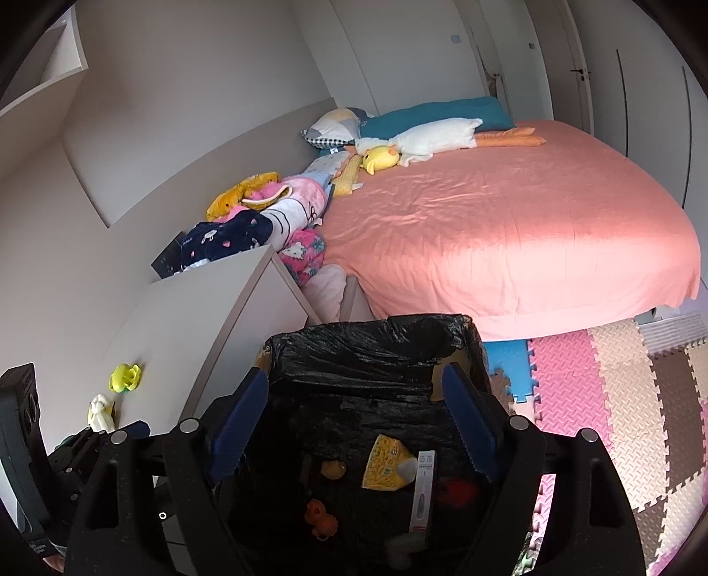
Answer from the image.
How much is the distance from the point at <334, 162> to the point at <466, 124>?
[A] 36.3 cm
[B] 78.5 cm
B
How much is the distance from the point at <447, 134> to the point at <584, 295>?
[A] 106.7 cm
[B] 214.1 cm
A
How much is the distance from the point at <244, 288> to the point at <348, 313>?
[A] 41.6 cm
[B] 10.2 cm
[C] 20.6 cm
A
